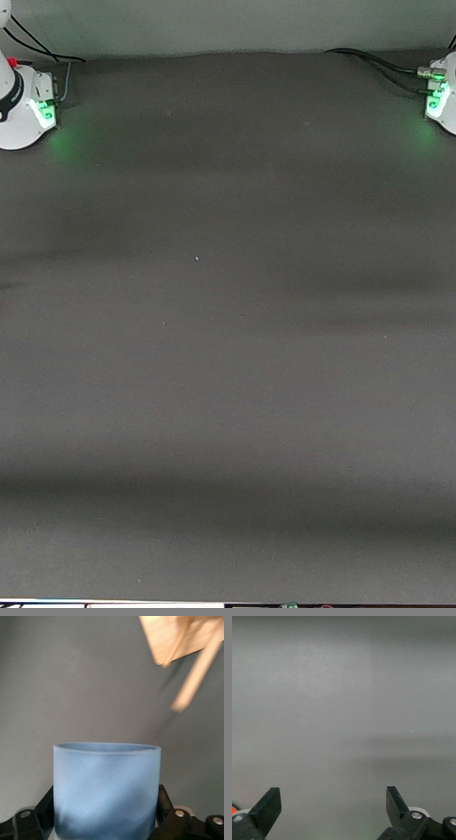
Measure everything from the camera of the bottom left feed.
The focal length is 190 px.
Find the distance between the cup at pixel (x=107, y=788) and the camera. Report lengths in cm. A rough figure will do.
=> 13 cm
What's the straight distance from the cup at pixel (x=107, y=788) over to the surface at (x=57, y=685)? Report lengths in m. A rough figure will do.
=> 0.46 m
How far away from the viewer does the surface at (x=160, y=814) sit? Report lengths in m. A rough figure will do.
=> 0.13 m
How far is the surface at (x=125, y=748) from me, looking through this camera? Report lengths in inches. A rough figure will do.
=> 8 in
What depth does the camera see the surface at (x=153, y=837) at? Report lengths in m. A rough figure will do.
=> 0.08 m
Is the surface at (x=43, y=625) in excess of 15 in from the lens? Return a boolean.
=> true
